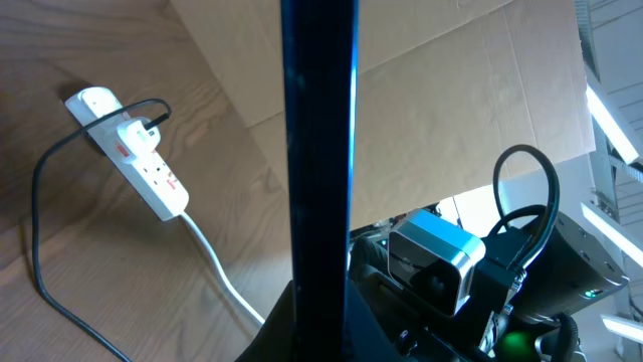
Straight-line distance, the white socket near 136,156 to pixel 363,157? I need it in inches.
23.5 inches
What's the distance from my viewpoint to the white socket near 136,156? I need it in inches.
16.9 inches
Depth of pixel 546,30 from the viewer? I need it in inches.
27.7 inches
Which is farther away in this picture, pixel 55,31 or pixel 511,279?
pixel 55,31
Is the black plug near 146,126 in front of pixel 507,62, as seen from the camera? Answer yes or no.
yes
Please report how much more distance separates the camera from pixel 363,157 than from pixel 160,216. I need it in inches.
16.3 inches
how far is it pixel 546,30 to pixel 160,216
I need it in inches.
33.5 inches
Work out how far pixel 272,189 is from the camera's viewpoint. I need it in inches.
35.8 inches
